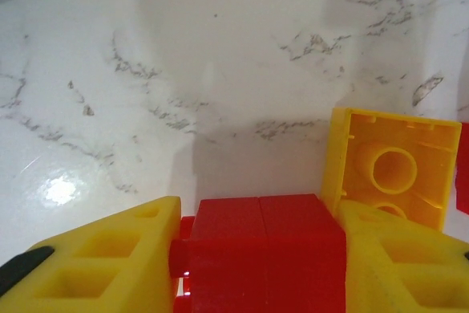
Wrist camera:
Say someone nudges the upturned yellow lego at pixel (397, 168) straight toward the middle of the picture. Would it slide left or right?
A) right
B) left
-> B)
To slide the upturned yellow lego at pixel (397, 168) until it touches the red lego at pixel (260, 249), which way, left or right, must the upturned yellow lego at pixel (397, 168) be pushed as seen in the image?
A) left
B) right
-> A)
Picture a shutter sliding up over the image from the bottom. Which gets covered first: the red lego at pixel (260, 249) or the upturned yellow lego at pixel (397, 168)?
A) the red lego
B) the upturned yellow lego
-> A)
